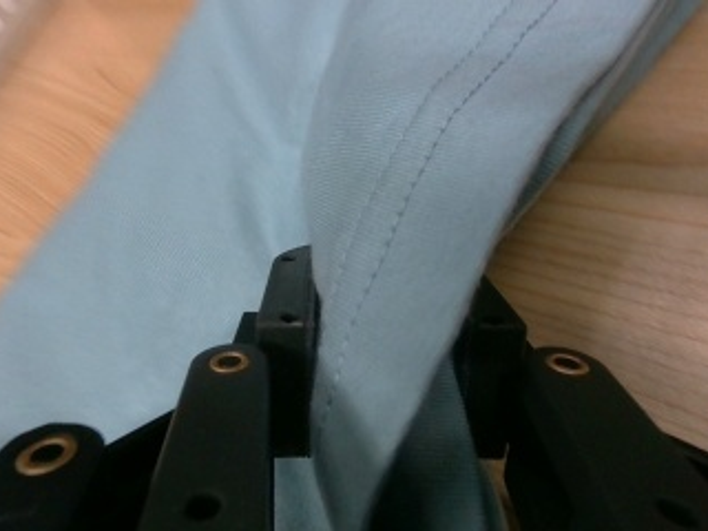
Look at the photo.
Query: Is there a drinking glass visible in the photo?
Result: No, there is no drinking glass visible in the photo.
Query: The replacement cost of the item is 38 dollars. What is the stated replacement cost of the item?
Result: 38 dollars.
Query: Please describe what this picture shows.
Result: A black gripper holds a fold of light-blue fabric with visible stitching above a surface with a light wood grain.
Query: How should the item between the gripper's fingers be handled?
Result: It should be gripped firmly but gently and lifted slowly, so that the fabric neither slips nor snags.
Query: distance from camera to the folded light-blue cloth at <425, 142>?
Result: 3.0 inches
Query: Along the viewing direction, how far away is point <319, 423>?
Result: 3.0 inches
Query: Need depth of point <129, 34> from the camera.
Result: 9.9 inches
